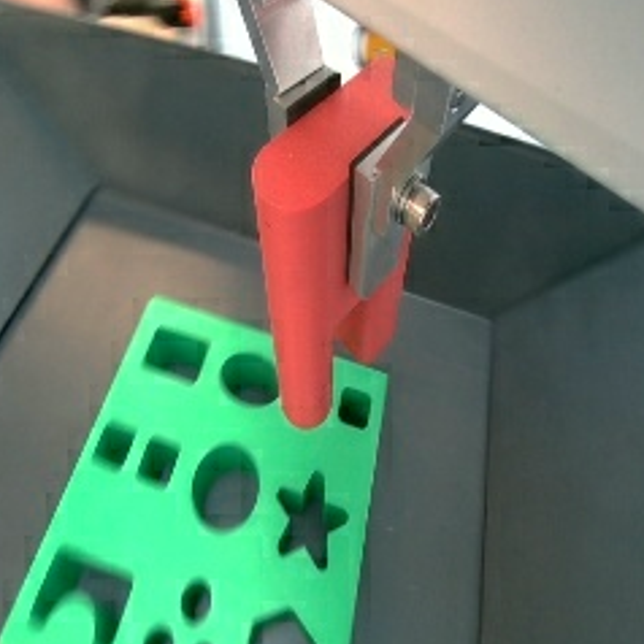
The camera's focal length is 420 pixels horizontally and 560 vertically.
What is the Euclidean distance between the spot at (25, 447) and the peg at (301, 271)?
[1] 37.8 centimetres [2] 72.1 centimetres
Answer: 1
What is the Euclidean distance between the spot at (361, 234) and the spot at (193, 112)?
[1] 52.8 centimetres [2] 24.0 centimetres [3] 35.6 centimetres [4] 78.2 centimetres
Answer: 3
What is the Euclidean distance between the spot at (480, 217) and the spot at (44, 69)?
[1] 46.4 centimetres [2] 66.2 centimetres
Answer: 1
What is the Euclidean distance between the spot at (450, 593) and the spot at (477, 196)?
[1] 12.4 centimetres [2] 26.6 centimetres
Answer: 2
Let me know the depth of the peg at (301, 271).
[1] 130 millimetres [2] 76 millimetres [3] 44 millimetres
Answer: 1
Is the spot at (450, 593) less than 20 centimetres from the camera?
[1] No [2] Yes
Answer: 1
